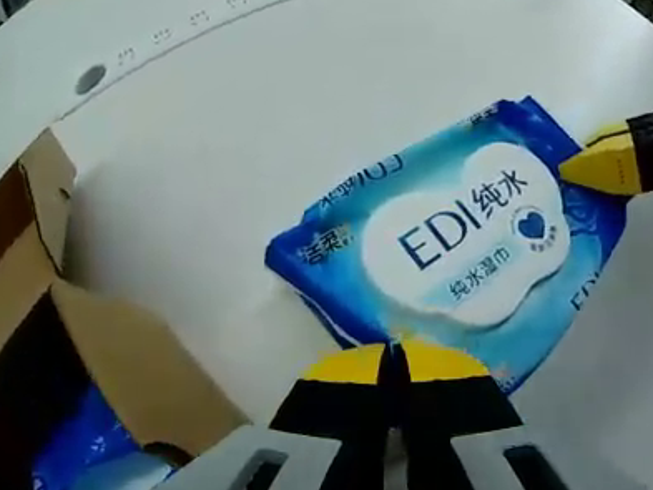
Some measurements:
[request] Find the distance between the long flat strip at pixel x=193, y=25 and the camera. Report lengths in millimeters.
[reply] 283 millimeters.
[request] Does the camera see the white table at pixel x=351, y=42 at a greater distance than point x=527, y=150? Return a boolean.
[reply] True
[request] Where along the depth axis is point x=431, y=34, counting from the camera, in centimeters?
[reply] 25.5 centimeters.
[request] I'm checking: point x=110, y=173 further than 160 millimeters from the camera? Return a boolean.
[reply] True
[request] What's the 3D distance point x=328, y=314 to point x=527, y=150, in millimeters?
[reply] 136 millimeters.
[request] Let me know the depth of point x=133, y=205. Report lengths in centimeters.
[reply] 21.1 centimeters.
